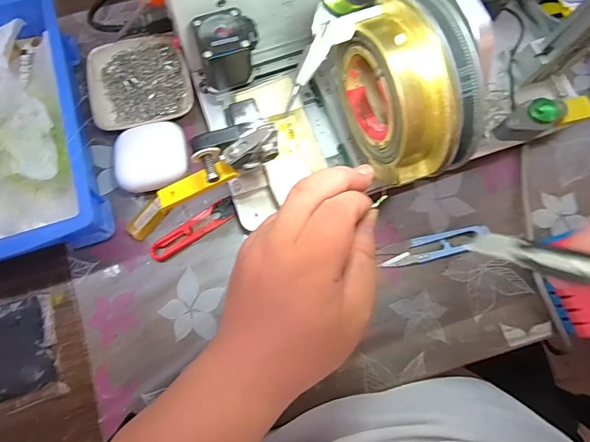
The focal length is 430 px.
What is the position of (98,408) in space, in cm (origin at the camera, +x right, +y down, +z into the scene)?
(-16.7, 15.6, 37.0)

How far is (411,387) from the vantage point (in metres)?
0.384

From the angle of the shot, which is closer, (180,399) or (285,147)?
(180,399)

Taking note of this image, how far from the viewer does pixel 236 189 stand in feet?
1.271

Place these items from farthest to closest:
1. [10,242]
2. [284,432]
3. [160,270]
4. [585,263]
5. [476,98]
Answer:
[160,270] → [284,432] → [10,242] → [476,98] → [585,263]

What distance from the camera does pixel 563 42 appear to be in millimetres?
377

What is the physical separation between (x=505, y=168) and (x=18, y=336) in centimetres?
47.1

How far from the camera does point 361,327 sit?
237 mm

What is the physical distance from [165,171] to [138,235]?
65 mm

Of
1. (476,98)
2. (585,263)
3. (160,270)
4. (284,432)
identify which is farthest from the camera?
(160,270)

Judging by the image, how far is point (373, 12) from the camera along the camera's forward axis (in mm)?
264

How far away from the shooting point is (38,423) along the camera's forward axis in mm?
363

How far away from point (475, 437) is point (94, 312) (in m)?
0.313

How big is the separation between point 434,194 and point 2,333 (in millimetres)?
411

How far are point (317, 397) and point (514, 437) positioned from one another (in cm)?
14.1

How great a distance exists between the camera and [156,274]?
39.4 cm

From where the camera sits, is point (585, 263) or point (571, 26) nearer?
point (585, 263)

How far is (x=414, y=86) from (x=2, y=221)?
36.0 centimetres

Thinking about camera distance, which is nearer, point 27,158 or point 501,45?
point 27,158

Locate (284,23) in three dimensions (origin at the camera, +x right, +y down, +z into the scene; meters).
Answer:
(-0.011, -0.186, 0.390)

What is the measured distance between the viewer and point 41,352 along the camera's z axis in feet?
1.217

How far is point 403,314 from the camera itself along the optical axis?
404 mm

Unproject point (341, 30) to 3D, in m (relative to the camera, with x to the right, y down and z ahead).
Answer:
(0.028, -0.119, 0.263)
